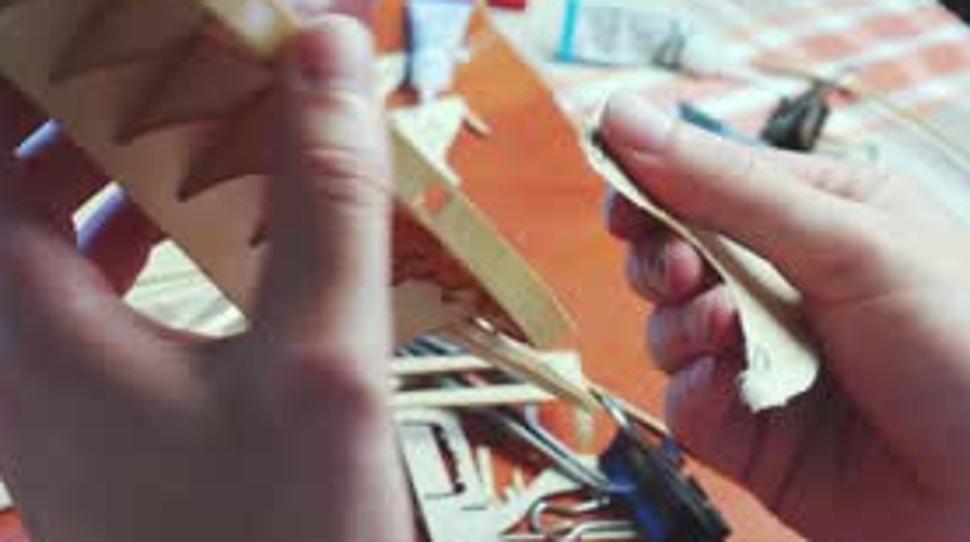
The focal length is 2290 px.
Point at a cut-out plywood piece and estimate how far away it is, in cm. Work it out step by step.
Position in the image: (751, 291)
Edge pixels: (597, 127), (810, 386)
Apparent size = sqrt((810 - 597)^2 + (386 - 127)^2) = 335 px
True size ≈ 10.3 cm
Distance from the camera = focal length * true size / apparent size = 2290 * 10.3 / 335 = 70.4 cm
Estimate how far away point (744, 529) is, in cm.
76.1
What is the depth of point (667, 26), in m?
0.950
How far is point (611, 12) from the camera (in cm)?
95.8
